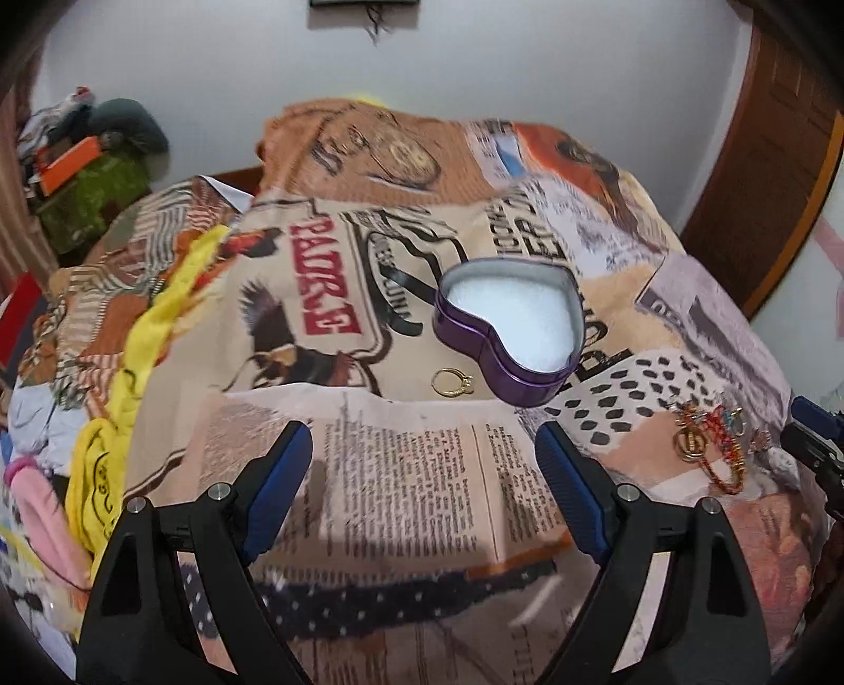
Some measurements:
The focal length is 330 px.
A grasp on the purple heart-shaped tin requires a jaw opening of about 9.8 cm.
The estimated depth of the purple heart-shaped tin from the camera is 21.2 cm.
